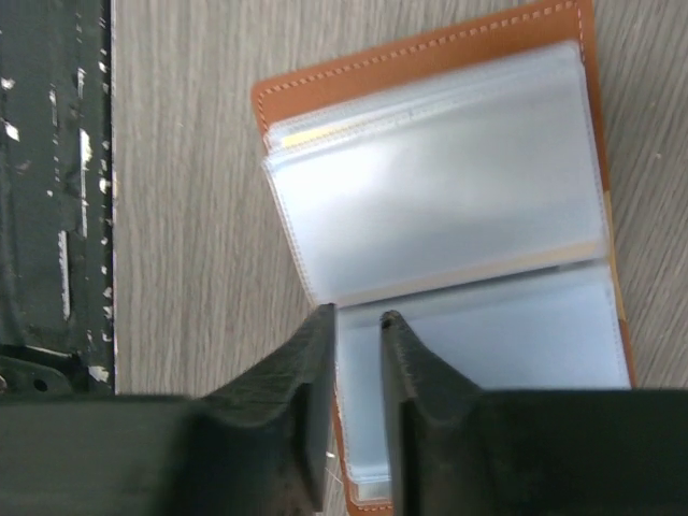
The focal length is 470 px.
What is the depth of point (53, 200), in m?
0.176
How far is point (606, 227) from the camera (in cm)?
13.7
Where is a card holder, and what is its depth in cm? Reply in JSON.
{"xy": [435, 167], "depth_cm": 14.0}
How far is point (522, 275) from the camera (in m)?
0.146
